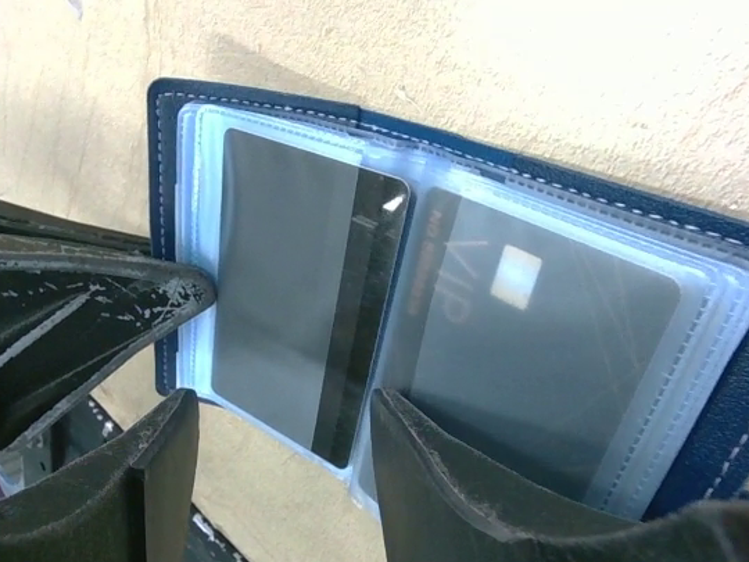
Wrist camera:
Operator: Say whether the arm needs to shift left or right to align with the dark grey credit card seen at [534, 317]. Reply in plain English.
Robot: right
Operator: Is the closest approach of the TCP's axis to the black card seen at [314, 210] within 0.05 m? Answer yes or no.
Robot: yes
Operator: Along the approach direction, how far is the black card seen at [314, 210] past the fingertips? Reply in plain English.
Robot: Approx. 0.034 m.
